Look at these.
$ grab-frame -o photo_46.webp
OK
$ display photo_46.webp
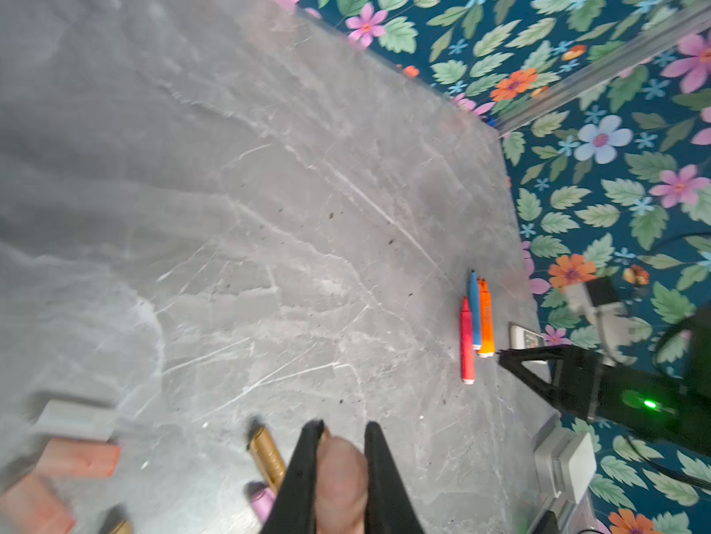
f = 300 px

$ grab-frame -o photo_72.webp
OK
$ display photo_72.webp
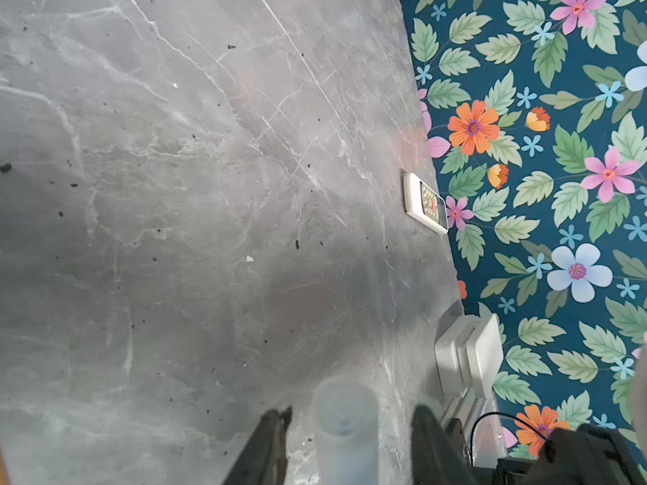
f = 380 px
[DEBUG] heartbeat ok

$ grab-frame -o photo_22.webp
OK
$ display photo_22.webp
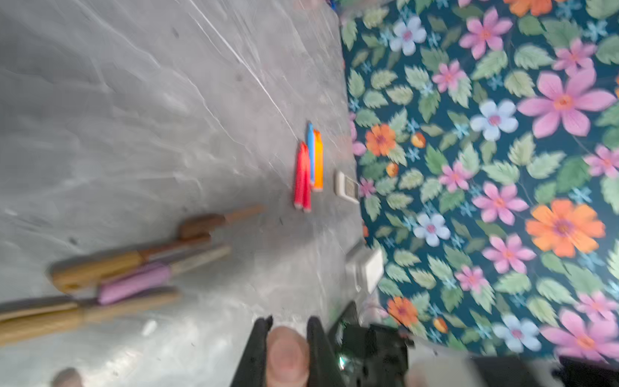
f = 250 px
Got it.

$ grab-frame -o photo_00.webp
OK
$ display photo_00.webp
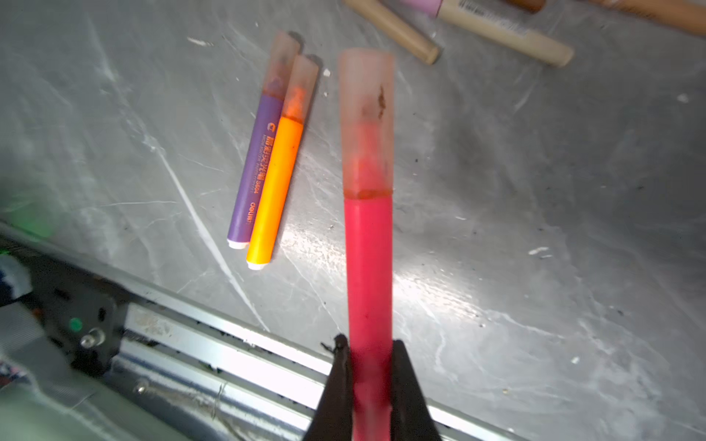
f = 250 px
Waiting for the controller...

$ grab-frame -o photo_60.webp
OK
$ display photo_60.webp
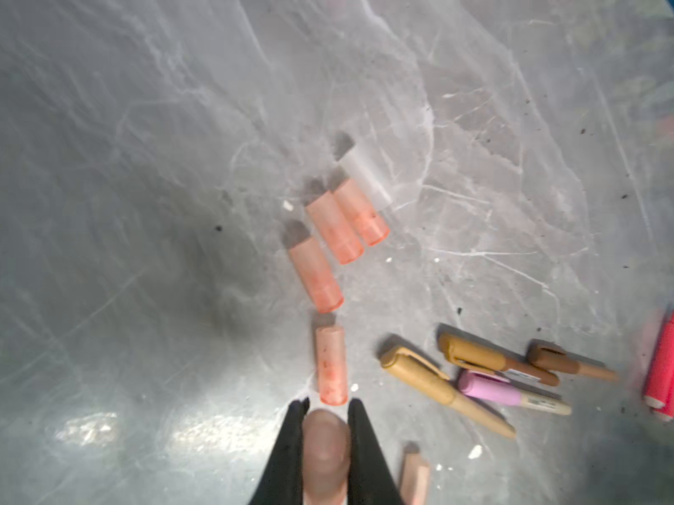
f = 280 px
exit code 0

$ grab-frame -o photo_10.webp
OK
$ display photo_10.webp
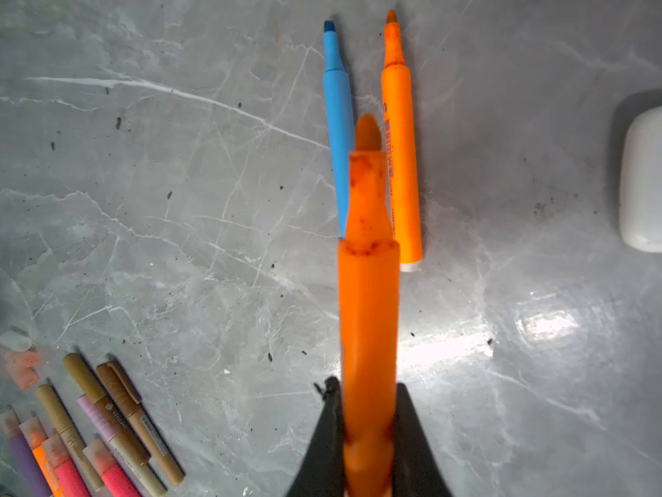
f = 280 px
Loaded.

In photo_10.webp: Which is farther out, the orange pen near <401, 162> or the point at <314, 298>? the point at <314, 298>
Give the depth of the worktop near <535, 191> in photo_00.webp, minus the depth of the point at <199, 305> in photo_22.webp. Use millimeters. -116 mm
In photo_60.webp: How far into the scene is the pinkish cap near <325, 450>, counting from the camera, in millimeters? 69 mm
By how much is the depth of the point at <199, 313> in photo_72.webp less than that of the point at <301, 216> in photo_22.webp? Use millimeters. 254 mm
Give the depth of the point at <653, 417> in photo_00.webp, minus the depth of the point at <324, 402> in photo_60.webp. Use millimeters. 25 mm
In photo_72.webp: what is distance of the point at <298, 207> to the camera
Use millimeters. 304 mm
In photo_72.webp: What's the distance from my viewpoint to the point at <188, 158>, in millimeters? 227 mm
